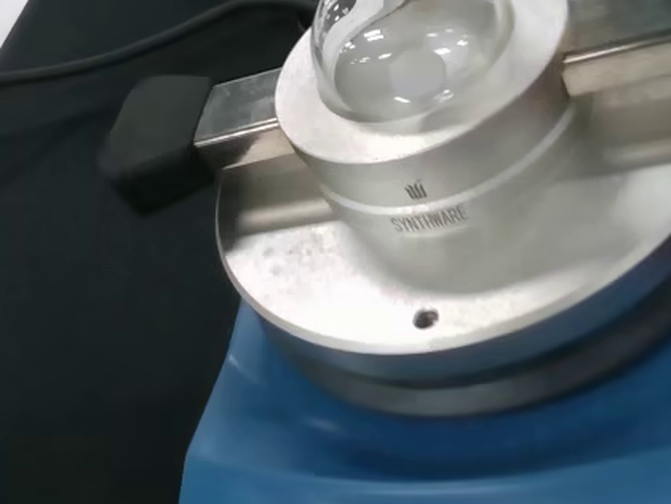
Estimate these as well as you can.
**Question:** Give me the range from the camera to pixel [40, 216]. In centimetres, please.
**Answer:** 48.6 centimetres

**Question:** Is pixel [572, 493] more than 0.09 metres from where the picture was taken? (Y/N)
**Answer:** Y

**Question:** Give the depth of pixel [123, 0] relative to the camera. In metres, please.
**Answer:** 0.598 metres

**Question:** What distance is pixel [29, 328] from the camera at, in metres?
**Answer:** 0.433 metres

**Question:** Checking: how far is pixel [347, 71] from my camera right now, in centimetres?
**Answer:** 21.5 centimetres

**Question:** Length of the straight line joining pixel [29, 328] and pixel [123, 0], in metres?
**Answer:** 0.252 metres

